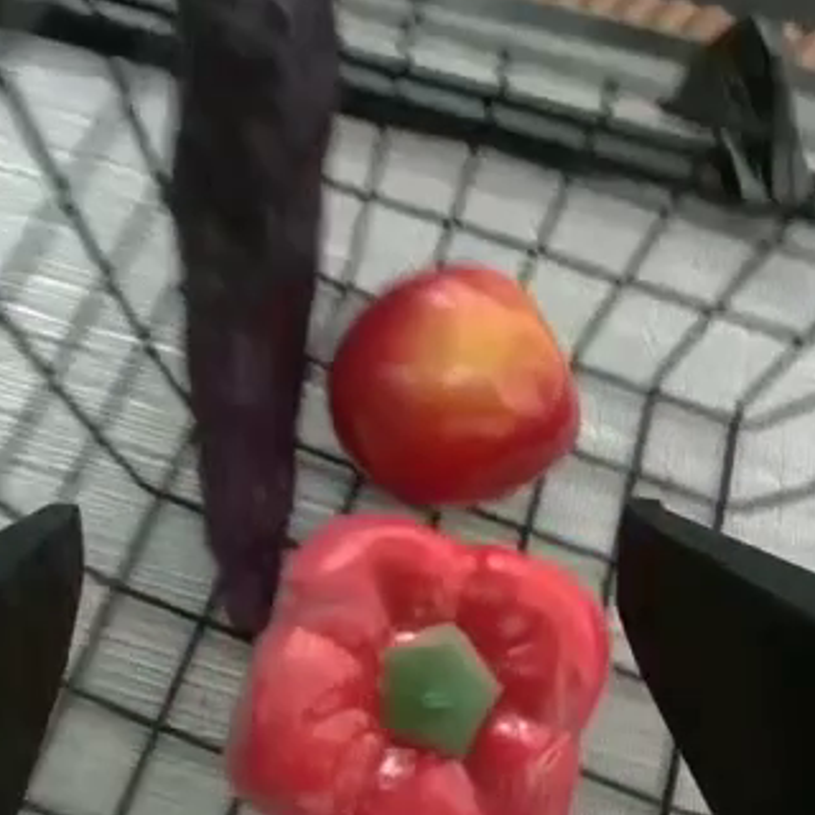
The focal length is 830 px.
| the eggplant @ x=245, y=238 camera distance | 18.4 centimeters. |
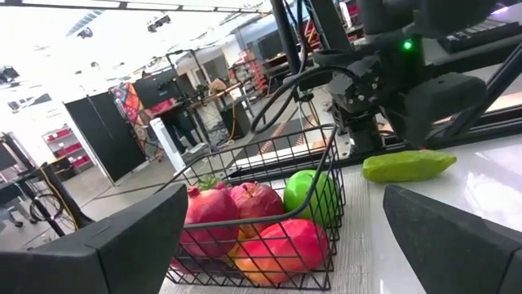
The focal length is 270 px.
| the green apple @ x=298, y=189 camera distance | 36.3 centimeters. |
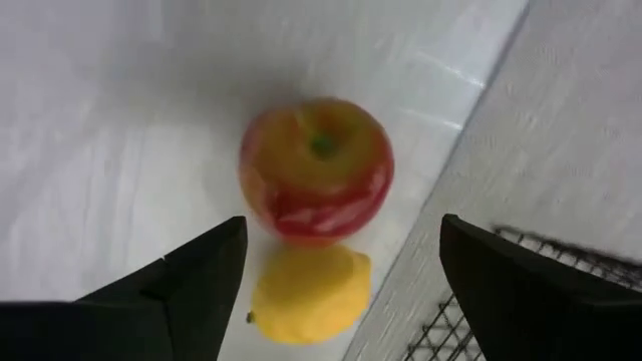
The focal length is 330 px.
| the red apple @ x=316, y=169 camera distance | 12.0 centimeters. |
